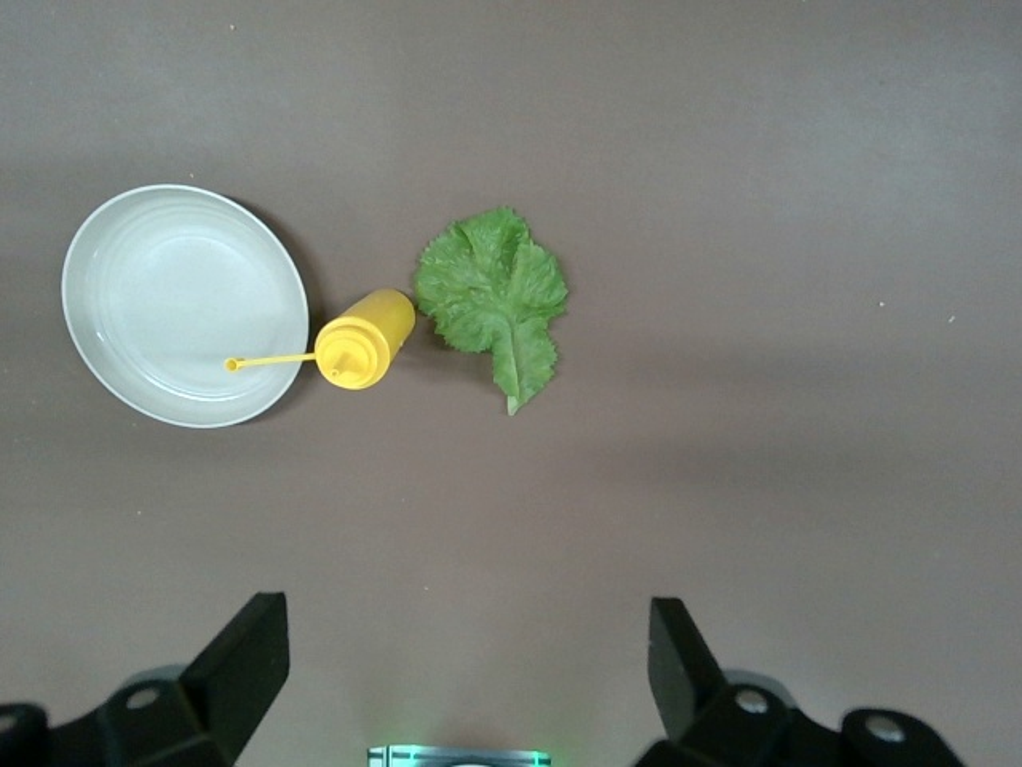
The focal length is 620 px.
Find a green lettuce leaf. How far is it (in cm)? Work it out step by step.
Position in the image: (491, 288)
Opposite edges: (444, 233), (555, 363)
Apparent size = sqrt((555 - 444)**2 + (363 - 233)**2) = 171 px
True size ~ 14.2 cm
Depth = focal length * true size / apparent size = 620 * 14.2 / 171 = 51.5 cm
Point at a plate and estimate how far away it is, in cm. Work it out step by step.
Position in the image: (179, 283)
Opposite edges: (64, 306), (305, 306)
Apparent size = 305 - 64 = 241 px
True size ~ 19.3 cm
Depth = focal length * true size / apparent size = 620 * 19.3 / 241 = 49.7 cm
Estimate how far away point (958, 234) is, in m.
0.513
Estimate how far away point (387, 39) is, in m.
0.466
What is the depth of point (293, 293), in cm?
50.5
